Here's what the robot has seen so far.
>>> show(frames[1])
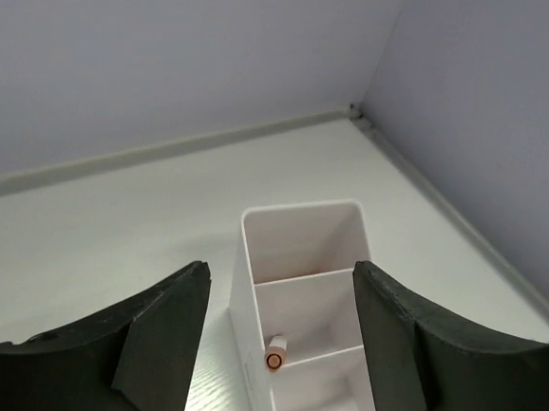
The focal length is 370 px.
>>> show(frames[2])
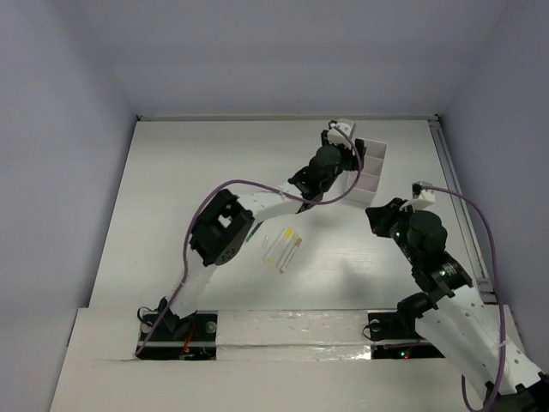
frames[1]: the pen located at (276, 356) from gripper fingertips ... 11cm.
